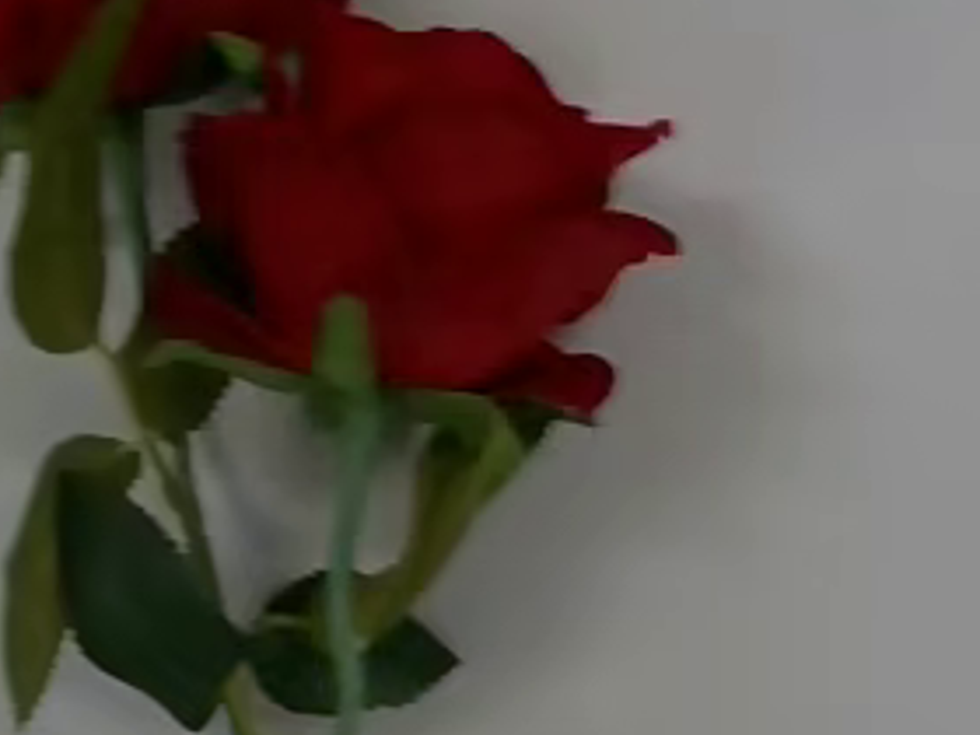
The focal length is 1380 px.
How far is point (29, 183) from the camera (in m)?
0.230
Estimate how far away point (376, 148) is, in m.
0.222
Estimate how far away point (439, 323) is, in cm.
22.5
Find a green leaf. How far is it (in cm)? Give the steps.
Pixel: (131, 600)
Endpoints: (60, 513), (216, 707)
Size in the image = √((216 − 60)² + (707 − 513)²) = 249 px
Physical size ≈ 4.7 cm
Distance from the camera = focal length × physical size ÷ size in the image = 1380 × 4.7 ÷ 249 = 26.0 cm
